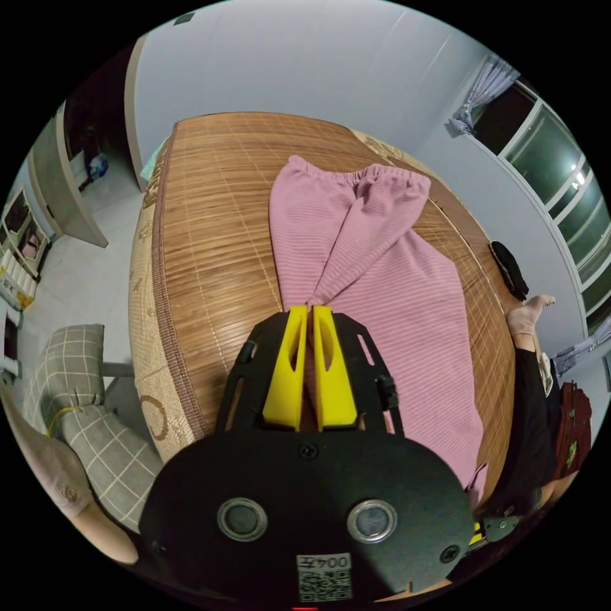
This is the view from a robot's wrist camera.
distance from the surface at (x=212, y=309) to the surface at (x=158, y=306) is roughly 0.06 m
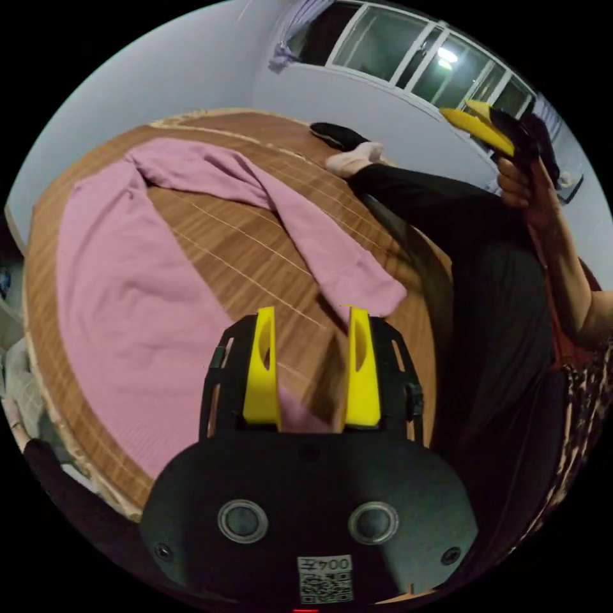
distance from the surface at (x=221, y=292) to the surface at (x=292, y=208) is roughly 0.20 m
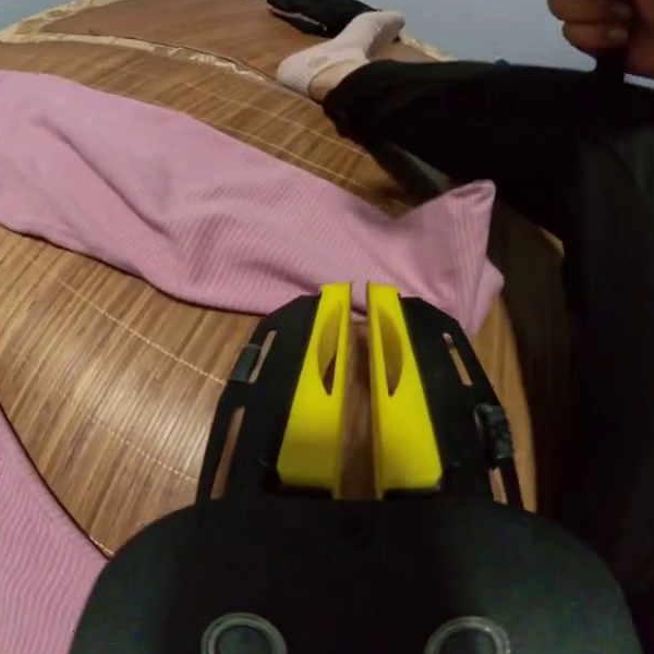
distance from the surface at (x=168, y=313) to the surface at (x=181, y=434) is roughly 0.08 m
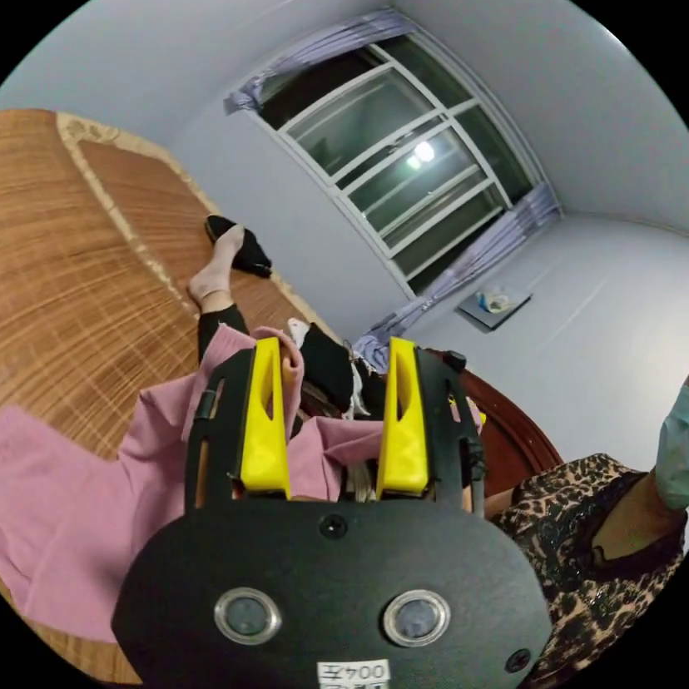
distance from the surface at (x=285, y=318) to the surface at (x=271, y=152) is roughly 1.76 m
